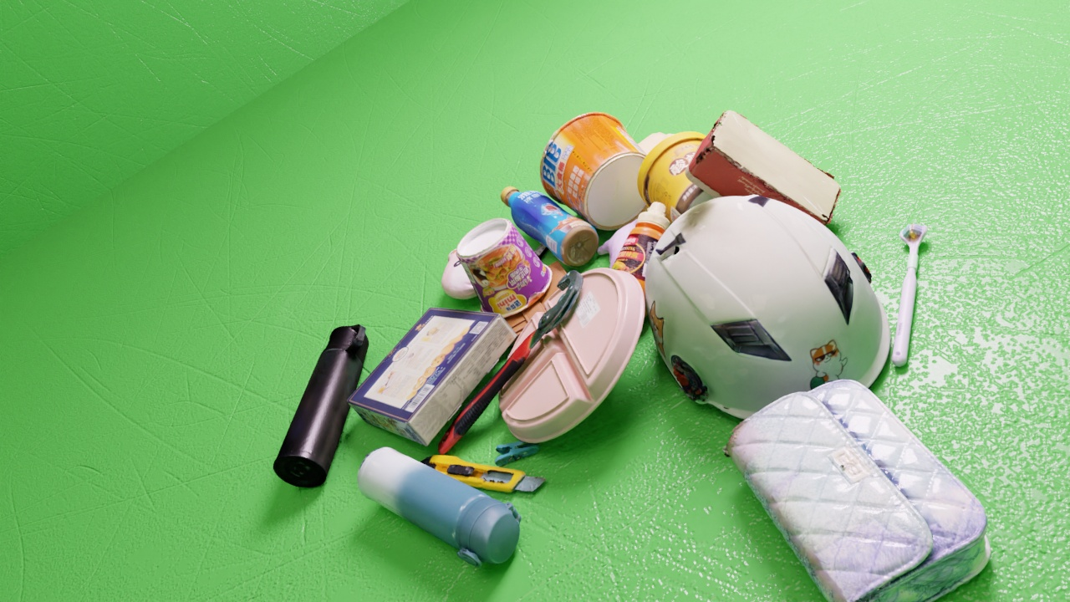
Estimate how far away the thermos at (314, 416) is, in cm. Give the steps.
Edge pixels: (362, 325), (294, 485)
Physical size across the line of sight ≈ 23.7 cm
Size in pixels = sqrt((362 - 294)^2 + (485 - 325)^2) = 174 px
Focal length ≈ 770 px
Depth = focal length * physical size / size in pixels = 770 * 23.7 / 174 = 104.9 cm
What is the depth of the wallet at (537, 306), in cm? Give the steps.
Edge pixels: (564, 268), (512, 329)
Physical size across the line of sight ≈ 10.9 cm
Size in pixels = sqrt((564 - 512)^2 + (329 - 268)^2) = 80 px
Depth = focal length * physical size / size in pixels = 770 * 10.9 / 80 = 104.9 cm
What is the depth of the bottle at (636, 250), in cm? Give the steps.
Edge pixels: (662, 203), (622, 271)
Physical size across the line of sight ≈ 9.7 cm
Size in pixels = sqrt((662 - 622)^2 + (271 - 203)^2) = 79 px
Depth = focal length * physical size / size in pixels = 770 * 9.7 / 79 = 94.5 cm
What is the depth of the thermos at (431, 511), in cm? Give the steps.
Edge pixels: (358, 471), (517, 545)
Physical size across the line of sight ≈ 18.9 cm
Size in pixels = sqrt((517 - 358)^2 + (545 - 471)^2) = 175 px
Depth = focal length * physical size / size in pixels = 770 * 18.9 / 175 = 83.2 cm
